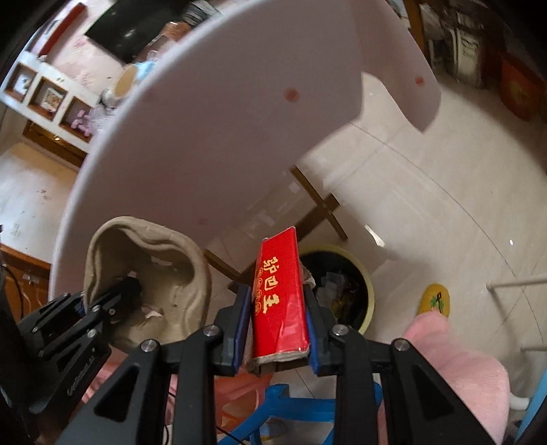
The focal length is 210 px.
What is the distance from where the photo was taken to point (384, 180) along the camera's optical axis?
0.635 meters

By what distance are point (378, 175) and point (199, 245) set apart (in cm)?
65.7

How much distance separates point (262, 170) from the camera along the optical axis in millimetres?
193

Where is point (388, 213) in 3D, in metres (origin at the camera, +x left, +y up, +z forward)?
(-0.367, 0.072, 0.599)

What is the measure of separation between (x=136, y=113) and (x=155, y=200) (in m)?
0.076

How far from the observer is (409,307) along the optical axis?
48.6cm

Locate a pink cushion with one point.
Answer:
[454, 363]

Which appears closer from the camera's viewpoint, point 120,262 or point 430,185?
point 120,262

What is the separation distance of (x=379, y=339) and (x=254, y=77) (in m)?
0.649

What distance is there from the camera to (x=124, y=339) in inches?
4.09

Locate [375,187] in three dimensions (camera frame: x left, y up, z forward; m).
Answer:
(-0.346, 0.166, 0.645)

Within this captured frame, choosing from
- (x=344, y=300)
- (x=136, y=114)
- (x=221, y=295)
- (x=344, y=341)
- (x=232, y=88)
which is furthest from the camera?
(x=221, y=295)

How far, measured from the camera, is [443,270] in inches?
18.17

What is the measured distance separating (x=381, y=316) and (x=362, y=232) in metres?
0.267

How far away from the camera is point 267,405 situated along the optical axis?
1.456ft

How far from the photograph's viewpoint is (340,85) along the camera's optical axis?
152 millimetres

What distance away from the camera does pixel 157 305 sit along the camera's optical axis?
13.9 cm

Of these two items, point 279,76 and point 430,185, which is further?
point 430,185

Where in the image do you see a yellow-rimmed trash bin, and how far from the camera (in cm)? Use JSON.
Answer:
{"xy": [365, 284], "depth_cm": 35.9}
